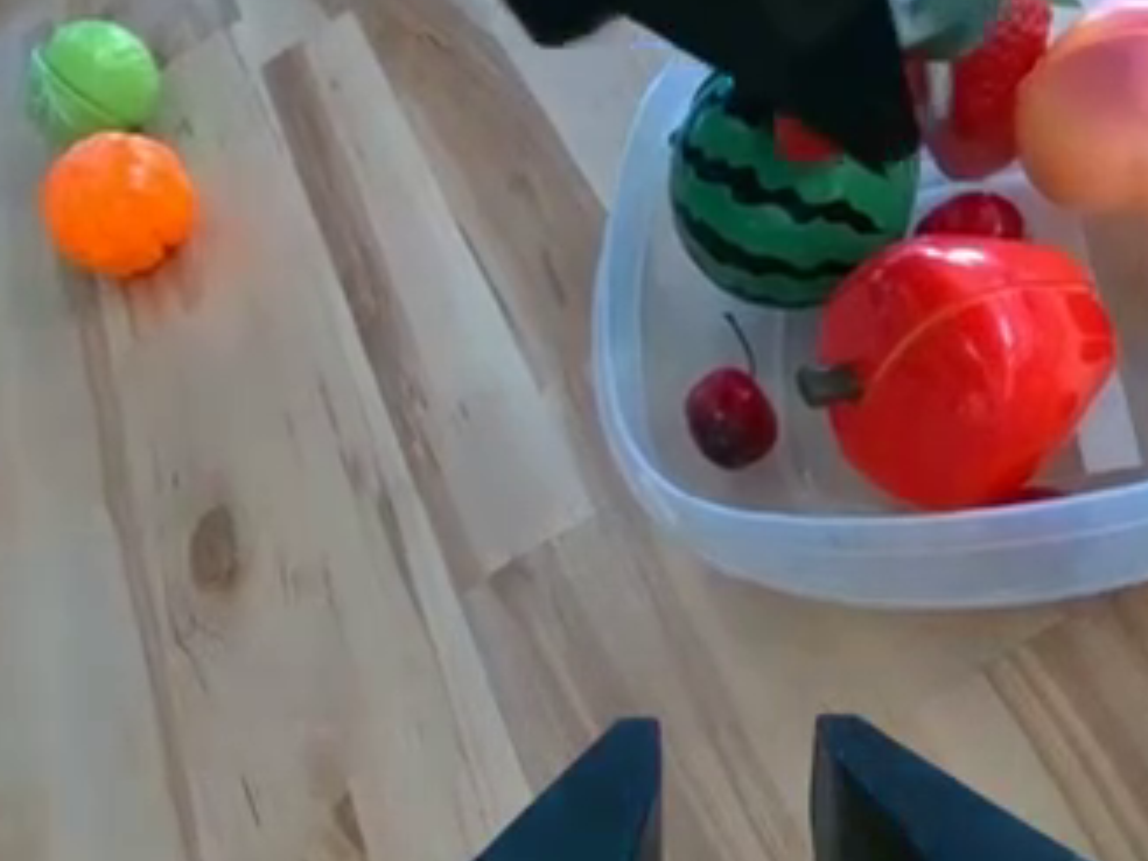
Prompt: If the orange ball located at (117, 183) is dragged toward the dark-striped green watermelon, which side of the orange ball located at (117, 183) leads, right or left?
Response: Right

Prompt: If the orange ball located at (117, 183) were slid sideways to the farther side edge of the photo, which edge would it reach, left or right?
Response: Right

Prompt: If an ultrasonic sensor beside the lens pinged both, which echo would return last: the green ball located at (96, 71) or the dark-striped green watermelon?
Response: The green ball

Prompt: Relative to the dark-striped green watermelon, does the green ball located at (96, 71) belong to the background or the foreground of the shot?
Response: The background

Prompt: If the dark-striped green watermelon stays put and the green ball located at (96, 71) is nudged so they touch, which way is the green ball located at (96, 71) nudged, right or left, as the camera sees it?
Response: Right

Prompt: Dragging the green ball located at (96, 71) to the left in the image: toward the centre or away from the centre?
Response: Away from the centre

